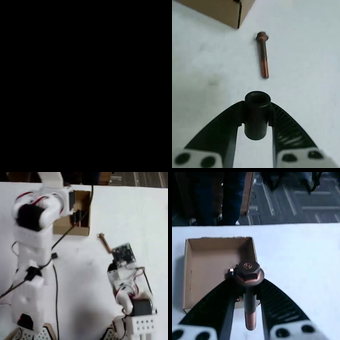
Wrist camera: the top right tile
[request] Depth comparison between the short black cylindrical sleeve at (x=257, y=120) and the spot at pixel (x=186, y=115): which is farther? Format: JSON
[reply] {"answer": "spot at pixel (x=186, y=115)"}
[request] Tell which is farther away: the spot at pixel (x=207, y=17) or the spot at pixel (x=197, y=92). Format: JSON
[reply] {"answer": "spot at pixel (x=207, y=17)"}
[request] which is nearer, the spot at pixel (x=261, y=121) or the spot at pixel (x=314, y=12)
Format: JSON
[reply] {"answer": "spot at pixel (x=261, y=121)"}
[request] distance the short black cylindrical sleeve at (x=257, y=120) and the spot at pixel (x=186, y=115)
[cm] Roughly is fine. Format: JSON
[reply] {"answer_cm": 12}
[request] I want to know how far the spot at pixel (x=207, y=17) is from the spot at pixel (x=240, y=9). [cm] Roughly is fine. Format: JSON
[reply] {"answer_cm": 6}
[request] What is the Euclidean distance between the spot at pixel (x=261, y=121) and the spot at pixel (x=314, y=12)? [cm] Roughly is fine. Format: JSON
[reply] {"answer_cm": 29}
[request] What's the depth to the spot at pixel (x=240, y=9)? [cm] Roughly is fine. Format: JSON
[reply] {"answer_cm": 24}
